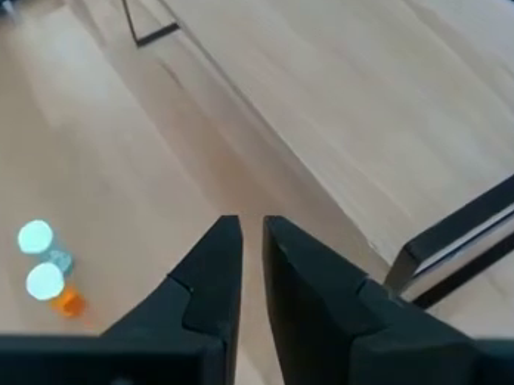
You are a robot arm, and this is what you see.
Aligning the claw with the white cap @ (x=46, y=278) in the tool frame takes 12.9 cm left and 15.1 cm down.
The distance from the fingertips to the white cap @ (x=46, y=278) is 28.4 cm.
